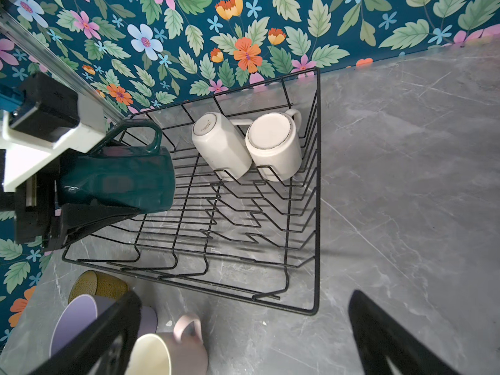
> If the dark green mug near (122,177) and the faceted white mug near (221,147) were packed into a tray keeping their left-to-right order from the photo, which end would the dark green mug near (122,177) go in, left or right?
Left
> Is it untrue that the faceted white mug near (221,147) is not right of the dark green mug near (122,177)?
Yes
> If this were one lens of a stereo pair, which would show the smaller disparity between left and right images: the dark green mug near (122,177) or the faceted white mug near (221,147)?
The faceted white mug
